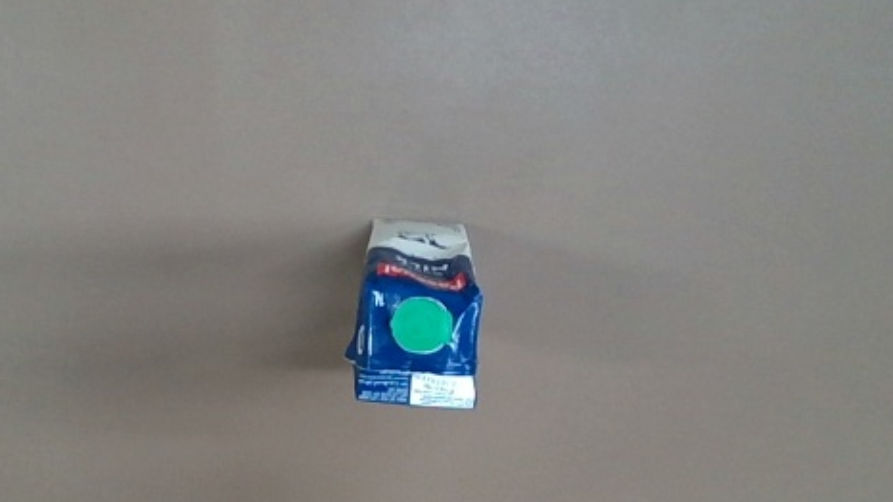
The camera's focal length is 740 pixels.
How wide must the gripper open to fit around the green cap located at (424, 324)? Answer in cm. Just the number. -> 3.5
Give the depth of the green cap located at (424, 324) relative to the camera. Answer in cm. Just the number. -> 42.1
